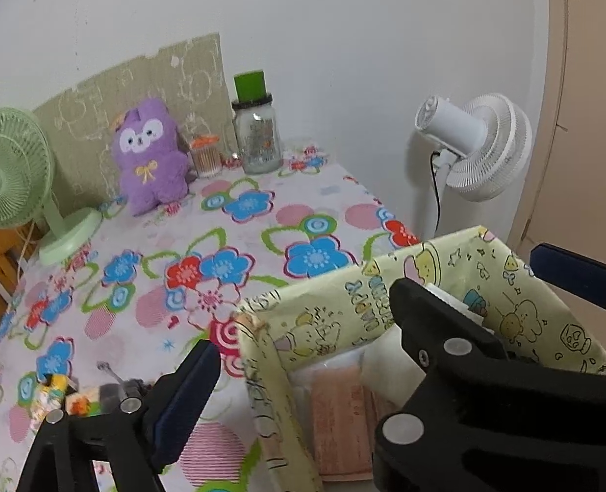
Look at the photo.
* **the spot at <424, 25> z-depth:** 57 centimetres
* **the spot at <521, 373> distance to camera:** 5 centimetres
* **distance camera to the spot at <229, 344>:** 27 centimetres
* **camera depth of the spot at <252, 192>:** 50 centimetres
